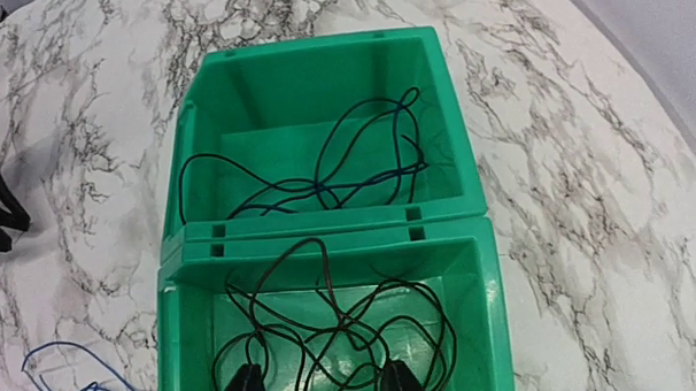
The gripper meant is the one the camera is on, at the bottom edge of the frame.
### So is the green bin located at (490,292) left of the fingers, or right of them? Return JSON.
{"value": "right"}

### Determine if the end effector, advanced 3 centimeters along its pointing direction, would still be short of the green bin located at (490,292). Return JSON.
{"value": true}

